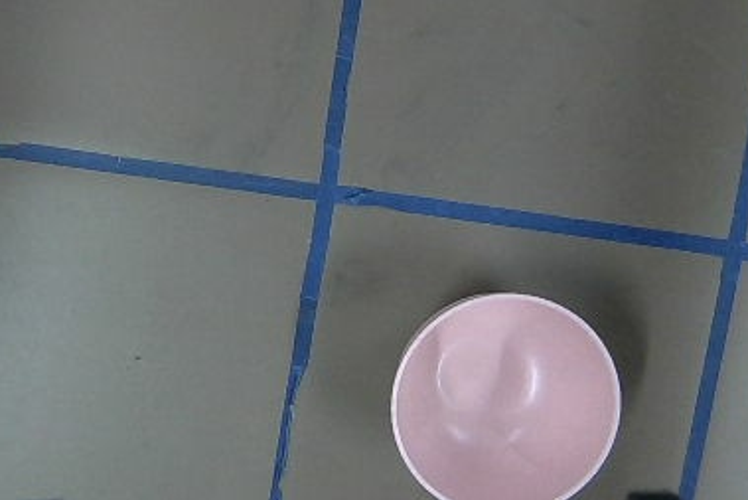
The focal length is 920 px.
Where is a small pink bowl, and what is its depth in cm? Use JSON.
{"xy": [508, 384], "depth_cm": 52.8}
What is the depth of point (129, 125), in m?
0.513
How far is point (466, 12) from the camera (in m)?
0.507
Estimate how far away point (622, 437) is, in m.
0.536
